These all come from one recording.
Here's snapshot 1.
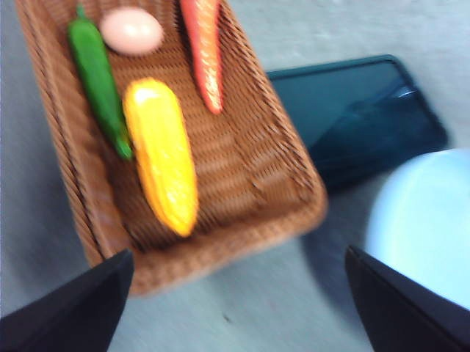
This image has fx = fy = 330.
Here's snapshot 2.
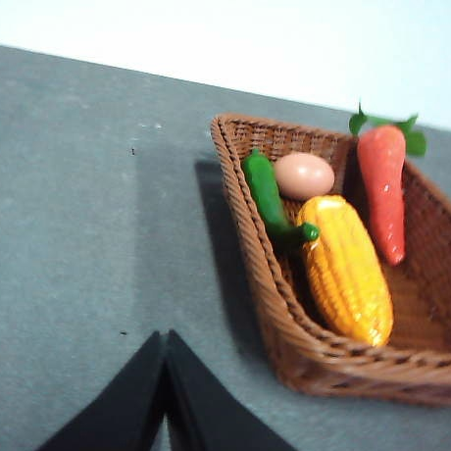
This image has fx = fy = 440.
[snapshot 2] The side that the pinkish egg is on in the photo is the right.
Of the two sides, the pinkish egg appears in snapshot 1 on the left.
